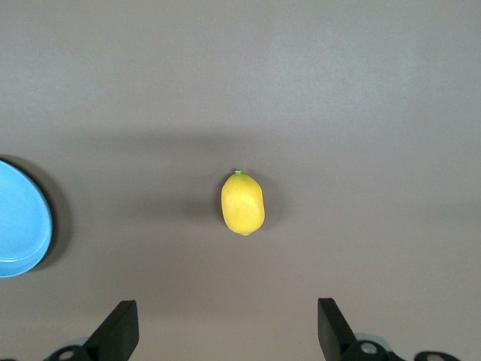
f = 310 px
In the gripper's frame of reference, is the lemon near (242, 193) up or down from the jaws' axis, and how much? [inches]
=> Up: 1.2 in.
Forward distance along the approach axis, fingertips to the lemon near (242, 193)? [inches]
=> 9.4 in.
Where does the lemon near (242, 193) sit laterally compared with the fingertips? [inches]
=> Right: 0.2 in.
